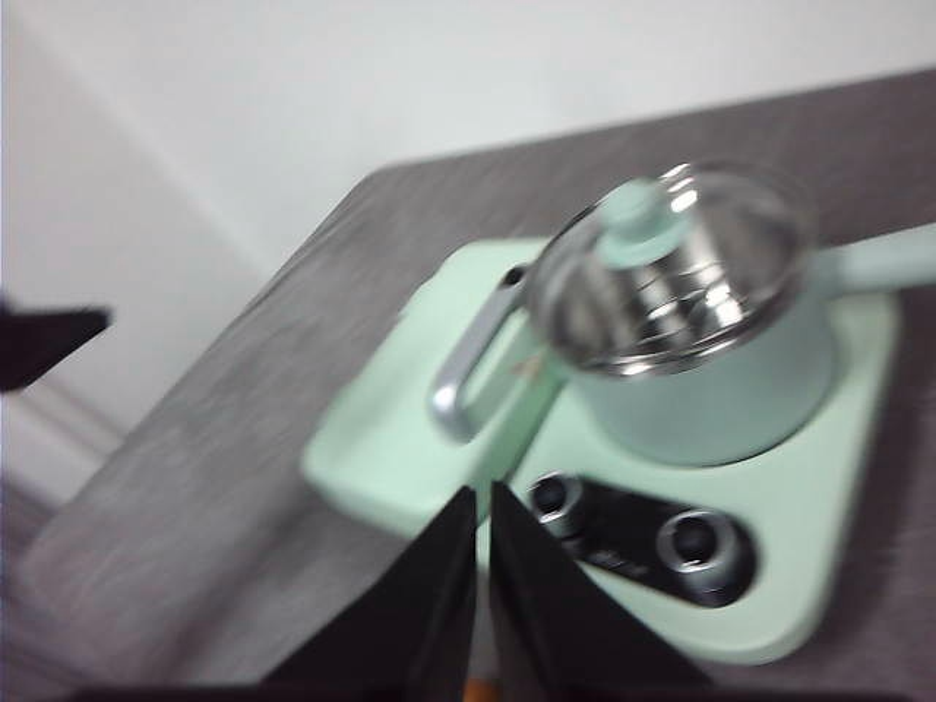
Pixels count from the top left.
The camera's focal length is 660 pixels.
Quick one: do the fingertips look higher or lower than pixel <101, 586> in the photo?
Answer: higher
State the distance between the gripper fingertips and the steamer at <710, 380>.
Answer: 0.223 metres
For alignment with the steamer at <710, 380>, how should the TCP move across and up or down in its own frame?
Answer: 0.110 metres right, then 0.057 metres down
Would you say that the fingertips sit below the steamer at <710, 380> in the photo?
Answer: yes
